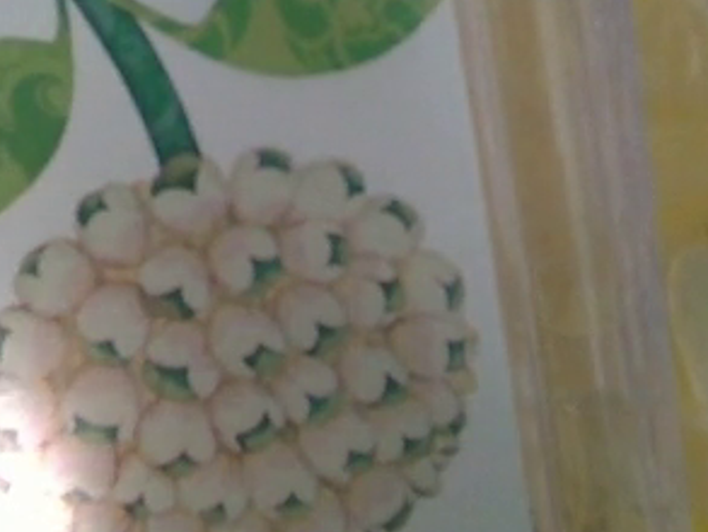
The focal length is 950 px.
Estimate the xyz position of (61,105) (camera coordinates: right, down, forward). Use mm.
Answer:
(-20, -11, 63)

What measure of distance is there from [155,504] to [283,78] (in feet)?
0.096

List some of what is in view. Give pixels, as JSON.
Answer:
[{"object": "clear leaf-label bottle", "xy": [211, 325]}]

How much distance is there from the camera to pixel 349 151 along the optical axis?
0.214 ft

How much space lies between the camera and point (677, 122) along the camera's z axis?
15.4 cm

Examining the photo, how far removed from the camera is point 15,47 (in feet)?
0.205

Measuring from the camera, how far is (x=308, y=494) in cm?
6.3

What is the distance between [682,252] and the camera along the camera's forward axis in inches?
6.60

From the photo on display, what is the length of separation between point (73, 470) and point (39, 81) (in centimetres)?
2.6

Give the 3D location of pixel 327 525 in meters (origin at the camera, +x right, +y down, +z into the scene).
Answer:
(-0.002, 0.017, 0.063)

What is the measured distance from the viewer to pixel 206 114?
6.4cm

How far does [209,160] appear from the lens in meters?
0.064

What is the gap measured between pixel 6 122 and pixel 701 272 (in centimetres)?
13.2

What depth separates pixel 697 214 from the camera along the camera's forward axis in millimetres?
161
